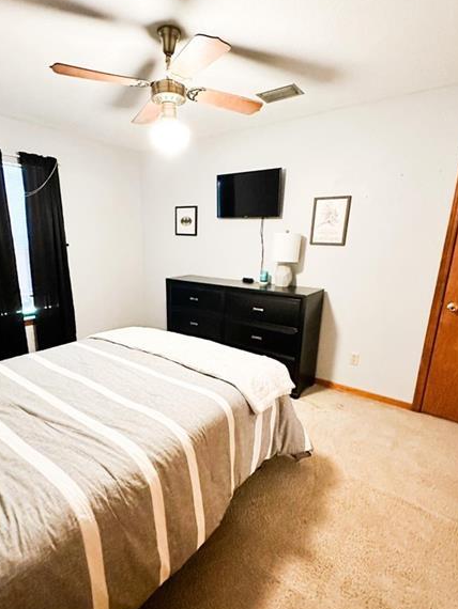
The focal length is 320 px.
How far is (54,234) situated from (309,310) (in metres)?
2.65

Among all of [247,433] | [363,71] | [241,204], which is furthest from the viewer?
[241,204]

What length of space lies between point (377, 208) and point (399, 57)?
1.02m

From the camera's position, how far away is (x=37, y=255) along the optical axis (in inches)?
124

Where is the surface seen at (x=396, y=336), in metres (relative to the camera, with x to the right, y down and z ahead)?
(1.39, 0.28, 2.88)

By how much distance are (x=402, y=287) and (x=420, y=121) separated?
1.22m

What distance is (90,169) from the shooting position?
11.8 feet

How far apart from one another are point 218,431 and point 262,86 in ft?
7.79

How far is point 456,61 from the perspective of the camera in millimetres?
2181

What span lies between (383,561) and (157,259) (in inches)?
146

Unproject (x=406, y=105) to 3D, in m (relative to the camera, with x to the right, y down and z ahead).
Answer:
(1.29, -1.46, 2.66)

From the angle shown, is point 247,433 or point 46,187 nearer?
point 247,433

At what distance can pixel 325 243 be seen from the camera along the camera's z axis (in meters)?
3.09

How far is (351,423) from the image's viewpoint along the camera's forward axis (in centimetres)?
260

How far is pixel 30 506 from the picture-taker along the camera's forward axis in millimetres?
831

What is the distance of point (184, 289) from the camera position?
344 cm

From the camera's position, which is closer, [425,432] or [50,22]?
[50,22]

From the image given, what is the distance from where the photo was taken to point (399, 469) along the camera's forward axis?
210 cm

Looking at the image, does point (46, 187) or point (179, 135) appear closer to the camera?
point (179, 135)

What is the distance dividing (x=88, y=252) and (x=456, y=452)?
3827 mm

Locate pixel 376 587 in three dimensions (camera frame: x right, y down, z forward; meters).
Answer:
(0.61, 1.20, 1.36)

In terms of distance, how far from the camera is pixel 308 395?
9.99ft

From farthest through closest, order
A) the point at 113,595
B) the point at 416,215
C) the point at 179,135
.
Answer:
the point at 416,215, the point at 179,135, the point at 113,595
